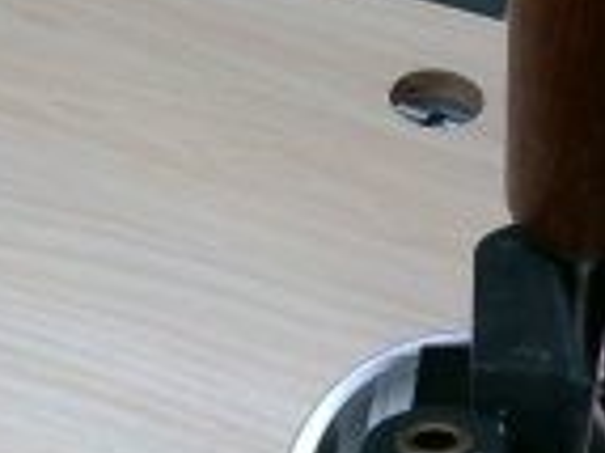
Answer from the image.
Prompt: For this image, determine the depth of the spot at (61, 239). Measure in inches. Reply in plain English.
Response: The camera is separated from the spot at (61, 239) by 16.8 in.

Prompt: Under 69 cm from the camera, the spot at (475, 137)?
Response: Yes.

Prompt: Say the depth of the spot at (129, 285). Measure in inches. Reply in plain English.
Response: The range from the camera to the spot at (129, 285) is 15.9 in.

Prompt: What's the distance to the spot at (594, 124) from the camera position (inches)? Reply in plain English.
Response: Seen from the camera, the spot at (594, 124) lies at a depth of 3.3 in.

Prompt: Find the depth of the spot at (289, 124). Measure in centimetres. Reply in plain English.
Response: The spot at (289, 124) appears at a camera distance of 47.3 cm.

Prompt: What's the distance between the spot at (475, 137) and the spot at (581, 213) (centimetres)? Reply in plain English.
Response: The direct distance between the spot at (475, 137) and the spot at (581, 213) works out to 37.9 cm.

